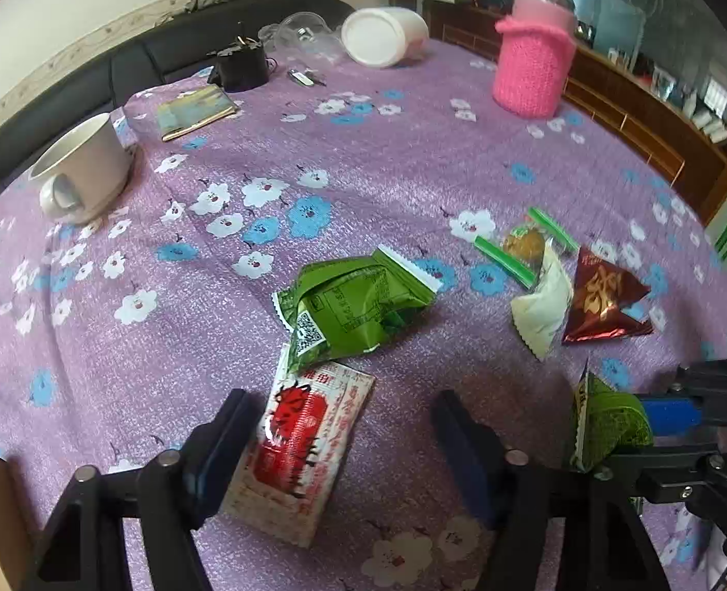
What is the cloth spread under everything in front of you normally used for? Covering a table
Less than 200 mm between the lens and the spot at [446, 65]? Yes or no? no
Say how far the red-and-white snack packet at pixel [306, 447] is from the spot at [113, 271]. about 152 mm
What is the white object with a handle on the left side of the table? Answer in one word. Mug
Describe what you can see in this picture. Black gripper fingers are over a table with a purple flowered cloth, on which there are several small wrapped packets, a white mug, a white tub lying on its side and a container in a pink cover.
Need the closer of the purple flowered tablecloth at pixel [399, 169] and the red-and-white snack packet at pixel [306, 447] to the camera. the red-and-white snack packet
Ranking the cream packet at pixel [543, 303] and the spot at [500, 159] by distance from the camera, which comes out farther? the spot at [500, 159]
